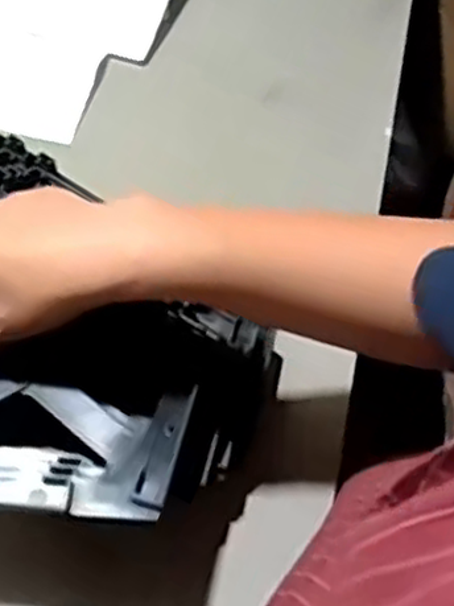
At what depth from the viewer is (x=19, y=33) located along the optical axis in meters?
0.71

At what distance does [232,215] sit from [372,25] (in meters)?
0.62

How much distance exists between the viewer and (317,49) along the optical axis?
968 millimetres

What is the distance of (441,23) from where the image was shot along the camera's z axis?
3.212ft

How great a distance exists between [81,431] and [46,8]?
429 millimetres

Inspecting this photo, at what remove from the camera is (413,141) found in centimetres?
110.6

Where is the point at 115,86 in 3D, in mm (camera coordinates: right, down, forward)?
(-95, -185, 698)

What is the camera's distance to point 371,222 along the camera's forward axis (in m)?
0.45

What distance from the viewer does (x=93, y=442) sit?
18.20 inches

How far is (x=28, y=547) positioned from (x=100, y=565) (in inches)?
1.72

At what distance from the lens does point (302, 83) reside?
1.00 metres

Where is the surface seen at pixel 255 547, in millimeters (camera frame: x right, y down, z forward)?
(16, 139, 528)

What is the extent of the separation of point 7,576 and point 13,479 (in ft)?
0.30

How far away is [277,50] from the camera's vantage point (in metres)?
0.97

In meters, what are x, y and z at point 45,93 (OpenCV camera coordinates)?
(-0.153, -0.177, 0.687)

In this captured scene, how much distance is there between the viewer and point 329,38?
96.3cm
